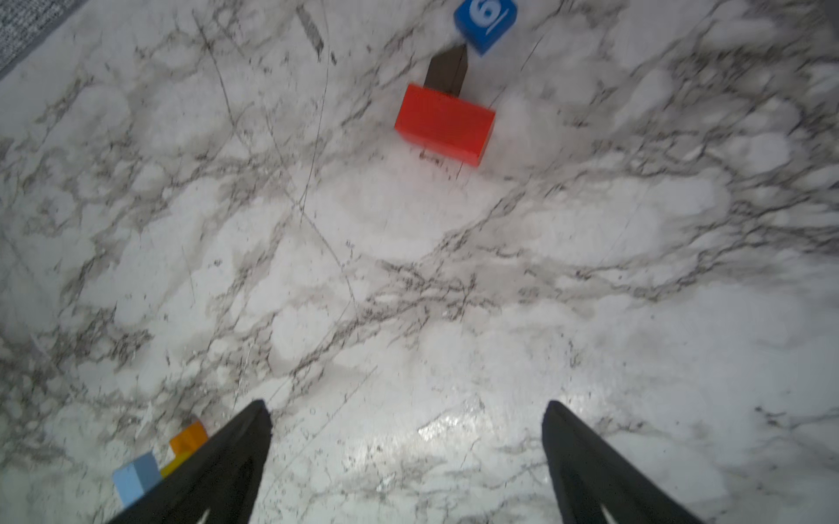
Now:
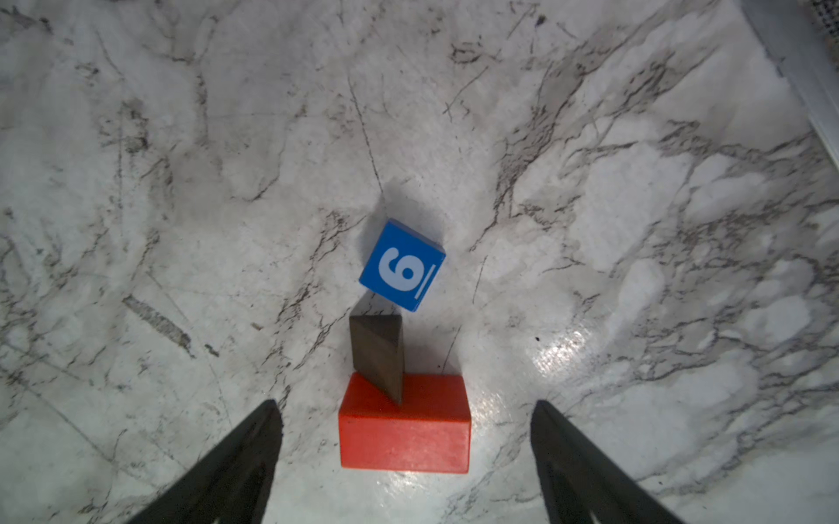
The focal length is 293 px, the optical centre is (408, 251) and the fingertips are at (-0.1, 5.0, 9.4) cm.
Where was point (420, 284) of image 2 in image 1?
[492, 23]
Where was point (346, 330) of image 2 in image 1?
[426, 67]
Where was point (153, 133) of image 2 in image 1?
out of view
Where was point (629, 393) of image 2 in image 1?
[617, 182]
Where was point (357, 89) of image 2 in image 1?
out of view
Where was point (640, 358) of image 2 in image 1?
[634, 153]
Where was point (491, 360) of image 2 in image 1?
[518, 121]
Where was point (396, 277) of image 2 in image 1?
[479, 14]
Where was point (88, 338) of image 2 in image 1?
[263, 28]
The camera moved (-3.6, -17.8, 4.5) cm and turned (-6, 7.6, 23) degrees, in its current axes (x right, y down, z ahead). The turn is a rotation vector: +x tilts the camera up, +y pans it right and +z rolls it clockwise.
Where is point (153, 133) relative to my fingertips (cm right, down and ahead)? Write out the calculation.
Match in image 1: out of view, so can't triangulate
Estimated depth ≈ 13.9 cm
Right of the camera ≈ -12.1 cm
Down from the camera ≈ -5.3 cm
From the fingertips = (right, down, depth) - fingertips = (-12.1, -5.3, 13.9) - (-0.1, 5.0, 9.4) = (-12.0, -10.3, 4.5) cm
Would closing now pinch that exact spot? no
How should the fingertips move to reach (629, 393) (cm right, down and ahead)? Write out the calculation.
Match in image 1: (617, 182)
Lens distortion: small
Without the rotation = (617, 182) rotated by (6, -7.6, -23) degrees = (525, 88)
Parallax in y = 88 - 393 = -305 px
Pixels from centre = 88 - 251 = -163 px
Depth = (focal length · move down - pixels from centre · move ahead) / parallax = (293 · (-17.8) - (-163) · 4.5) / (-305) = (-5215.4 - (-733.5)) / (-305) = -4481.9 / (-305) = 14.7 cm
Right of the camera ≈ 11.1 cm
Down from the camera ≈ 6.7 cm
From the fingertips = (right, down, depth) - fingertips = (11.1, 6.7, 14.7) - (-0.1, 5.0, 9.4) = (11.2, 1.7, 5.3) cm
Would closing now pinch that exact spot? no
